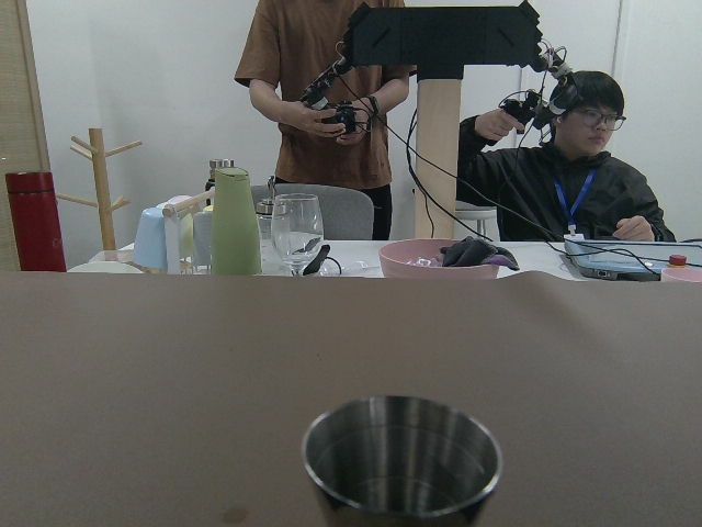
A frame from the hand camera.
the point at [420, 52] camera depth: 114.5 cm
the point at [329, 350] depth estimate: 44.9 cm
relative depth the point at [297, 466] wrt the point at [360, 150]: -132.1 cm
